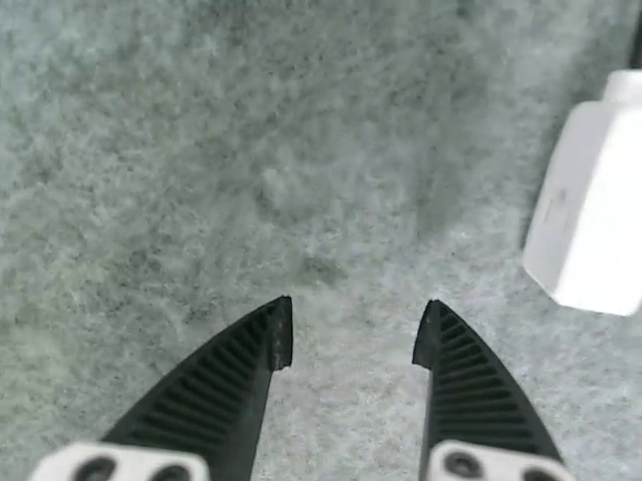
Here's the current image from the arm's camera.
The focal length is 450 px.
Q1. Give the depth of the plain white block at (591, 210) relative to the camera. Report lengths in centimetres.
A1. 10.7cm

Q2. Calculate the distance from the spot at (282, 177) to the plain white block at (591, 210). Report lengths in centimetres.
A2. 8.0cm

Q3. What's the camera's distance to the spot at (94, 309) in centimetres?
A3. 15.4cm

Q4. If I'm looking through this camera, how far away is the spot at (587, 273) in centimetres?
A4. 11.0cm

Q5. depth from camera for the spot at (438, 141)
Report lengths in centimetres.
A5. 12.9cm

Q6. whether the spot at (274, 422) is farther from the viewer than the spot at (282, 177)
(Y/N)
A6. Y

